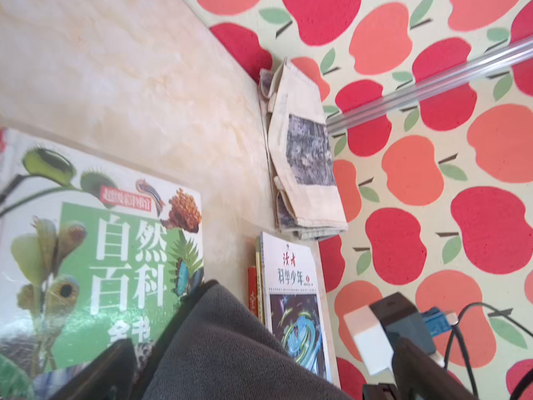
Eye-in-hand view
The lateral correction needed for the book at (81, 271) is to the left.
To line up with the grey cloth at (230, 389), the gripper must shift left.
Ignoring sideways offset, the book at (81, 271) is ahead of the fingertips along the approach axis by 8.3 cm.
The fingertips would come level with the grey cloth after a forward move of 6.2 cm.
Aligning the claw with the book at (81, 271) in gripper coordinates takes 12.8 cm left and 3.9 cm down.
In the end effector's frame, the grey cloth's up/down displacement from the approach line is 13.3 cm down.
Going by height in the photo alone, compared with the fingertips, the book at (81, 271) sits higher.
